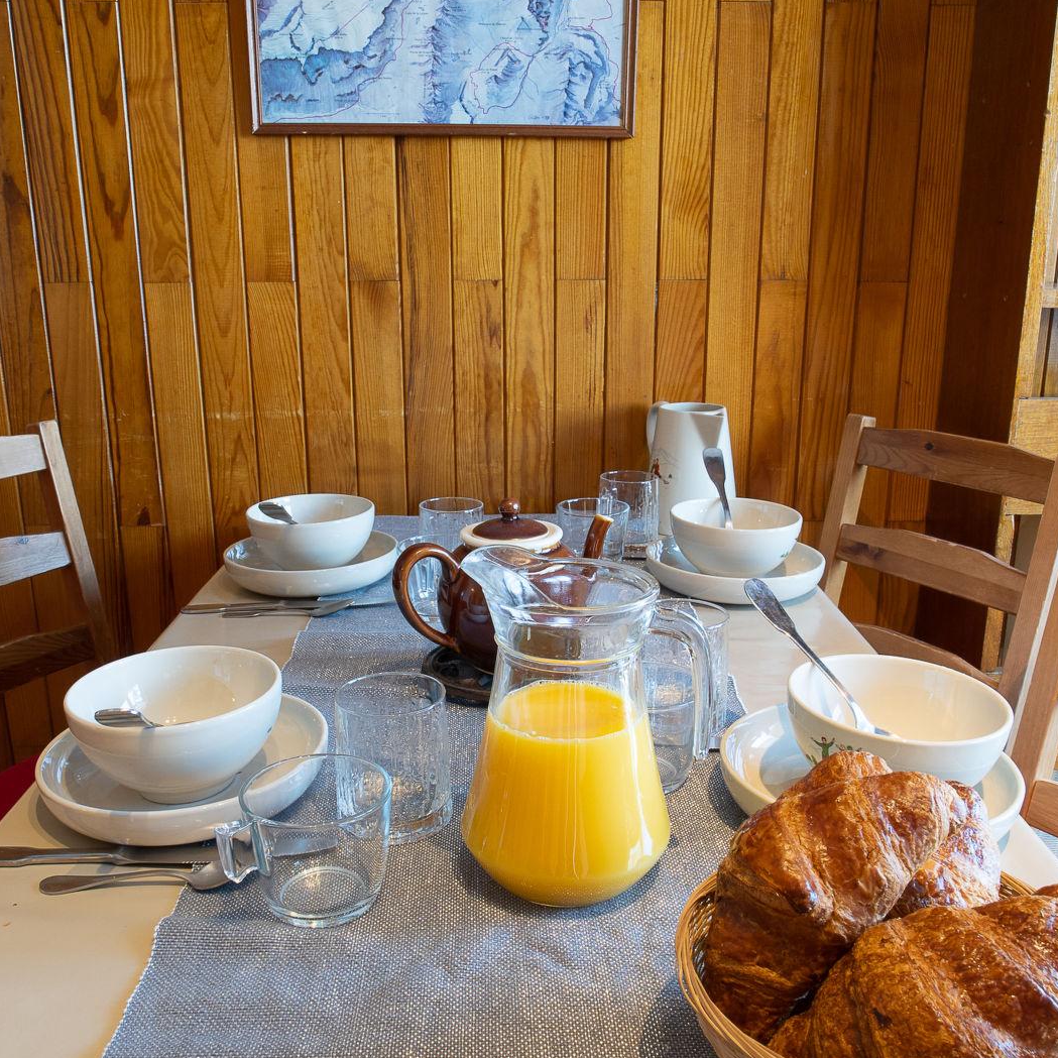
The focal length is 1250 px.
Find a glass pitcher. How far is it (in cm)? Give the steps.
Location: (572, 727)
Opposite edges: (564, 905), (577, 558)
Apparent size = sqrt((577 - 564)**2 + (905 - 558)**2) = 347 px
Physical size ~ 20.4 cm
Distance = focal length * physical size / apparent size = 1250 * 20.4 / 347 = 73.5 cm
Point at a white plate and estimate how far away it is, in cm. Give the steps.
Location: (785, 765)
Opposite edges: (723, 750), (1021, 800)
Apparent size = sqrt((1021 - 723)**2 + (800 - 750)**2) = 302 px
Physical size ~ 20.8 cm
Distance = focal length * physical size / apparent size = 1250 * 20.8 / 302 = 86.1 cm
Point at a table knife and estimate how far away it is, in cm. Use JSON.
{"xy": [87, 855], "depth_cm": 80.7}
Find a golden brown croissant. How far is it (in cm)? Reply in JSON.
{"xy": [961, 998], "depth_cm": 52.9}
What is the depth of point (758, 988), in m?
0.577
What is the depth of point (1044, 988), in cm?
52.6
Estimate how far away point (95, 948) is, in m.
0.726
